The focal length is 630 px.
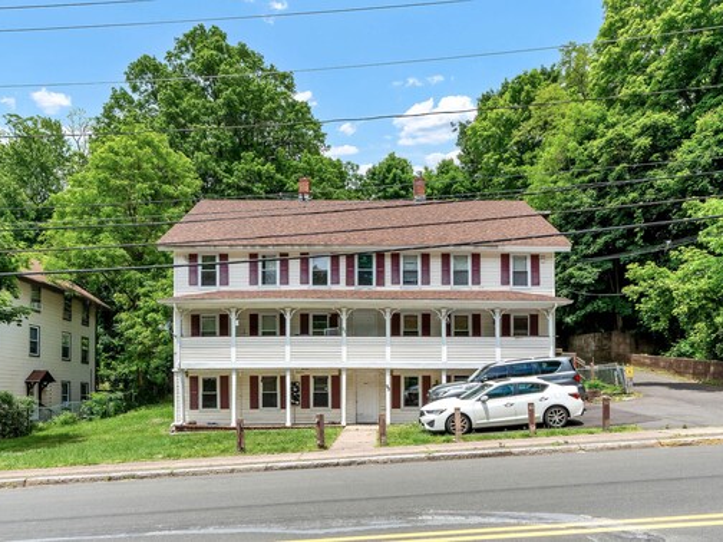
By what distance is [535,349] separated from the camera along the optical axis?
26933mm

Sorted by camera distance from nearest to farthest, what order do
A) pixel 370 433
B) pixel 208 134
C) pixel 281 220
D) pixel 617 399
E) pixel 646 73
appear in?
1. pixel 370 433
2. pixel 617 399
3. pixel 281 220
4. pixel 646 73
5. pixel 208 134

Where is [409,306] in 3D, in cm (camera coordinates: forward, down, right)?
(2628, 146, 200)

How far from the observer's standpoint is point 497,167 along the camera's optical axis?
52587 millimetres

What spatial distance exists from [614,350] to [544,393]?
88.4ft

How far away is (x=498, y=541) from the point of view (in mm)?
6912

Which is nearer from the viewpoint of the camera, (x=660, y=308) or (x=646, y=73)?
(x=660, y=308)

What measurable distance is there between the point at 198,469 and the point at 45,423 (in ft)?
65.7

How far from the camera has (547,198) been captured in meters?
43.8

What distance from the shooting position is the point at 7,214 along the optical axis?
4190 cm

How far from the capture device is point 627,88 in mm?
39755

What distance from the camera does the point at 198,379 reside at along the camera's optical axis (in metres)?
28.0

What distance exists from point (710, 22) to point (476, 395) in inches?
1176

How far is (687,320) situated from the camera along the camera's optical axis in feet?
97.9

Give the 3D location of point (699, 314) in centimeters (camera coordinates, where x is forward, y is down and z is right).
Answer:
(2902, 202, 1559)

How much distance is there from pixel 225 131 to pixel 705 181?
108ft

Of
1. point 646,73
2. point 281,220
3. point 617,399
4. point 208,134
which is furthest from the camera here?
point 208,134

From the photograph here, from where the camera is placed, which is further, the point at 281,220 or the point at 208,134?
the point at 208,134

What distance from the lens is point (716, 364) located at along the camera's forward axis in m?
29.2

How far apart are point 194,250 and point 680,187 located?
27054 millimetres

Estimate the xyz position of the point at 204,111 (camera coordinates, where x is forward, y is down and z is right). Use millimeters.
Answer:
(50022, -12630, -12401)

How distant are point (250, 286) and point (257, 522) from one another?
2027 cm

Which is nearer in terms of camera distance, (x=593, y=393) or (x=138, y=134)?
(x=593, y=393)
